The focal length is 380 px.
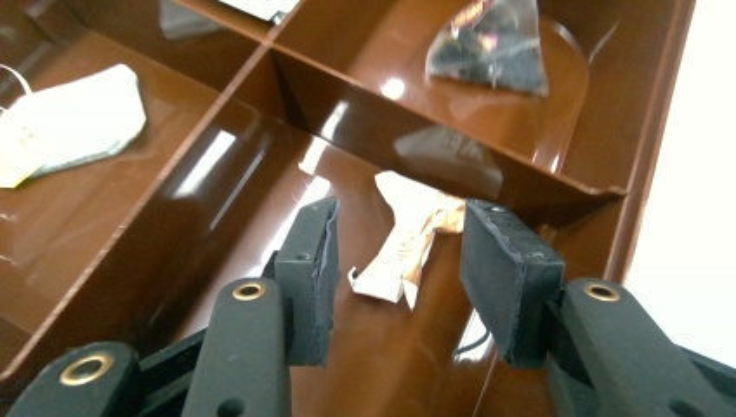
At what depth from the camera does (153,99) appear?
17.2 centimetres

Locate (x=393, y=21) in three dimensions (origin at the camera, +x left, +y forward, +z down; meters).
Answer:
(-0.013, 0.195, -0.097)

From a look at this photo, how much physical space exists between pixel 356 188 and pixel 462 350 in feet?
0.255

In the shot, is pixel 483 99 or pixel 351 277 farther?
pixel 483 99

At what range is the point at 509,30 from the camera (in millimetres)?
165

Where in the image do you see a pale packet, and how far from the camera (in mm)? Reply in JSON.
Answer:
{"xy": [75, 122], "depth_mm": 158}

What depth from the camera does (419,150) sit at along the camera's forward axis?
0.142 metres

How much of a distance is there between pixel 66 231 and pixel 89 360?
0.126 meters

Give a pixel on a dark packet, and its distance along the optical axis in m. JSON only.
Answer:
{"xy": [490, 46], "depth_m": 0.171}

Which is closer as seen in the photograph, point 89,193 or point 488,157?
point 488,157

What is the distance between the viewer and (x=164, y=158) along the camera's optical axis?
0.535 ft

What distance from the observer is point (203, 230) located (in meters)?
0.149

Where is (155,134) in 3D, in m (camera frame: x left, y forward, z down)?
(0.095, 0.166, -0.033)

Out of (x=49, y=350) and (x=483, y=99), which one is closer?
(x=49, y=350)

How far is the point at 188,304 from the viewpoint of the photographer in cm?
14.5

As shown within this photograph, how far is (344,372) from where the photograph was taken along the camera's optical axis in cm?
14.0

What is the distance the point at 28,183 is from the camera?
6.14 inches

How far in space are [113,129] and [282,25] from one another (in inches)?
3.44

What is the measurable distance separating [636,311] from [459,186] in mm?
93
